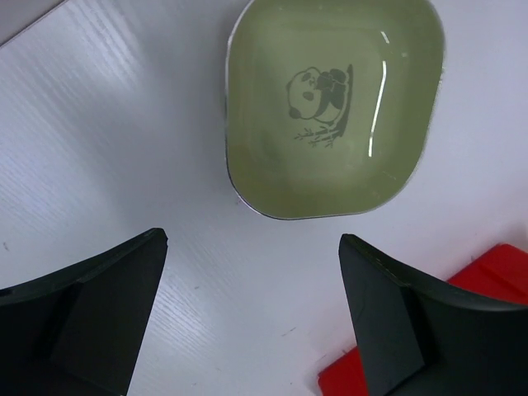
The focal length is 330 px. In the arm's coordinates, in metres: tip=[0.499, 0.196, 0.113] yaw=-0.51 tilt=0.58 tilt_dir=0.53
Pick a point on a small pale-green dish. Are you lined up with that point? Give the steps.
Small pale-green dish: pixel (332, 82)
Spot straight below the gripper: (215, 176)
Gap right in the image: about 0.083 m
Gap up in the image: about 0.063 m
Image right, in the arm's axes = (cos(yaw), sin(yaw)) = (cos(-0.51), sin(-0.51)) = (0.873, -0.488)
Image up, in the arm's axes = (-sin(yaw), cos(yaw)) = (0.488, 0.873)
Move = gap right * image right + gap up * image up = 0.083 * (0.873, -0.488) + 0.063 * (0.488, 0.873) = (0.103, 0.014) m
New position = tip + move = (0.499, 0.196) + (0.103, 0.014) = (0.602, 0.210) m
Distance to move = sqrt(0.103^2 + 0.014^2) = 0.104 m
Lined up (within 0.02 m)? 0.104 >= 0.02, so no
